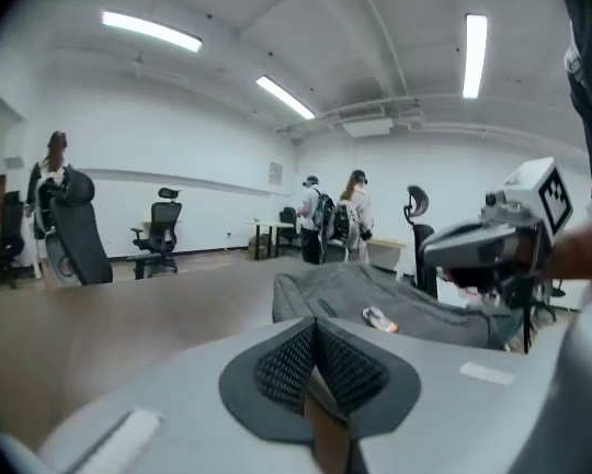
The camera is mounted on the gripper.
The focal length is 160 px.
the spot at 312,99 distance to camera ... 2.76 metres
the spot at 315,124 camera distance ... 3.25 metres
distance the spot at 315,124 to the spot at 393,165 ... 1.90 metres
farthest of the spot at 393,165 and the spot at 376,291 ... The spot at 393,165
measured depth of the spot at 427,322 ... 0.24 metres
the spot at 400,154 depth from viewpoint ... 2.69 metres
the spot at 407,185 observed depth ... 2.64 metres
